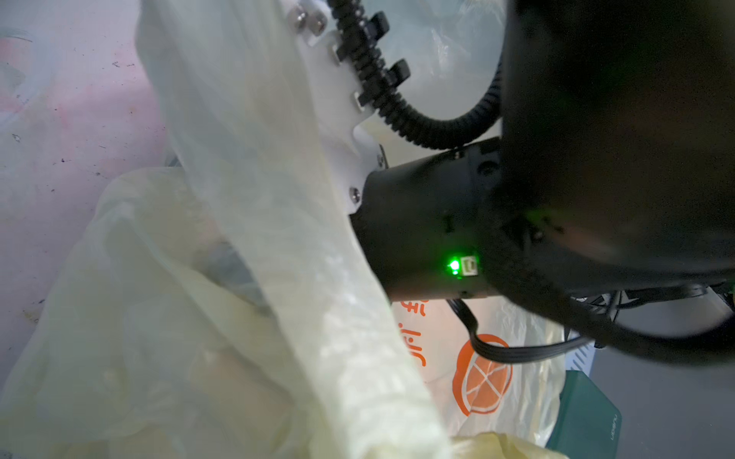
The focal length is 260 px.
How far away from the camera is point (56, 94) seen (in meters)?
0.232

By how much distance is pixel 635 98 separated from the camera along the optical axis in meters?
0.046

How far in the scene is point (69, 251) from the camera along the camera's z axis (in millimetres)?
197

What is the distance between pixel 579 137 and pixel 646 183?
0.014 metres

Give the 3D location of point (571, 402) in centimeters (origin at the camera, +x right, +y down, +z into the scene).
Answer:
(22.7, 15.4, 27.4)

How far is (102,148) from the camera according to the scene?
0.230 meters

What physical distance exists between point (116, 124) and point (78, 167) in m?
0.050

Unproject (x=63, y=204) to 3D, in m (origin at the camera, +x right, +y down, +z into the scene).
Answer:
(-0.238, -0.034, 0.207)

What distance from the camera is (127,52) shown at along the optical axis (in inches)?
10.54

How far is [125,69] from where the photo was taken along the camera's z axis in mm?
261

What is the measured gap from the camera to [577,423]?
26.9 cm

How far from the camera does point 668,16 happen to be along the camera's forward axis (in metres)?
0.040

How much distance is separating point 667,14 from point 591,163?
0.91 inches

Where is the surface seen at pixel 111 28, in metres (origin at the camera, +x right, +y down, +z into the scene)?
(-0.258, -0.215, 0.270)

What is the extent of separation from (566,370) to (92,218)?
49.0 centimetres

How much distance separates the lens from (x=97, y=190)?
21.9cm
